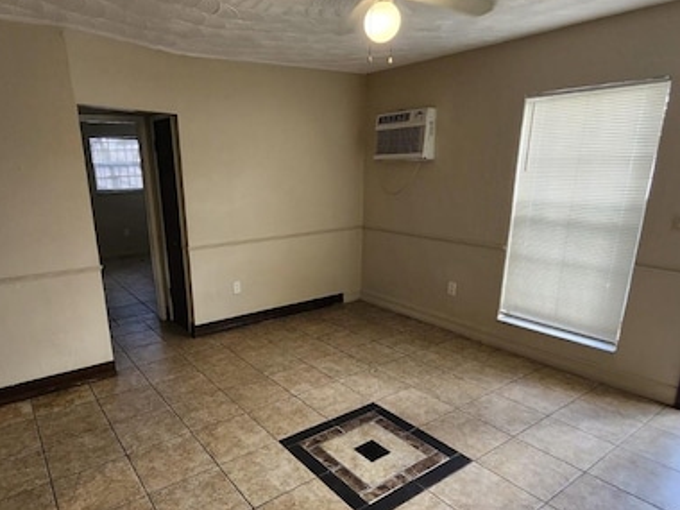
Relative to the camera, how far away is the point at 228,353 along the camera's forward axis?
3568 mm

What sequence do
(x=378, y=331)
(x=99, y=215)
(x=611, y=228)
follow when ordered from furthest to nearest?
(x=99, y=215), (x=378, y=331), (x=611, y=228)

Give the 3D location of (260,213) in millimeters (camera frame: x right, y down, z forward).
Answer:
(-790, -372, 4113)

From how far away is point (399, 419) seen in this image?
2731 millimetres

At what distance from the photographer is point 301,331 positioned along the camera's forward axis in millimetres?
4087

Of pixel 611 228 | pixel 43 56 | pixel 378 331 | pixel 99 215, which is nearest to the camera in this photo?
pixel 43 56

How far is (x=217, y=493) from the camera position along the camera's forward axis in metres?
2.01

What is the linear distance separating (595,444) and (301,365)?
6.27 ft

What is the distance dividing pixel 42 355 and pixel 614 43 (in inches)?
167

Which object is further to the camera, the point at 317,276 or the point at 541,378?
the point at 317,276

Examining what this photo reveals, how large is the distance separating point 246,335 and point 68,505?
7.21 feet

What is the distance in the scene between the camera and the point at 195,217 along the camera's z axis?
12.1ft

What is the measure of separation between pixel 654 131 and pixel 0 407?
4.49m

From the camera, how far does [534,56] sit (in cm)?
344

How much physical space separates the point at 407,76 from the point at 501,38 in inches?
37.8

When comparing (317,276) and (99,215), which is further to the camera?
(99,215)

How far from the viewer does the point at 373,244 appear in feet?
15.9

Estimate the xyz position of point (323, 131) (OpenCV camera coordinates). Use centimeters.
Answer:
(-22, -119, 442)

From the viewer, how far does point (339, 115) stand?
14.8ft

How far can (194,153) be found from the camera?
3.58 meters

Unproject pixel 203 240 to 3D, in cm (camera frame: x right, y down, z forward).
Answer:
(-124, -11, 376)

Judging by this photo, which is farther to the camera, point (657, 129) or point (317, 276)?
point (317, 276)

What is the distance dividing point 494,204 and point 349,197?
1.53 m
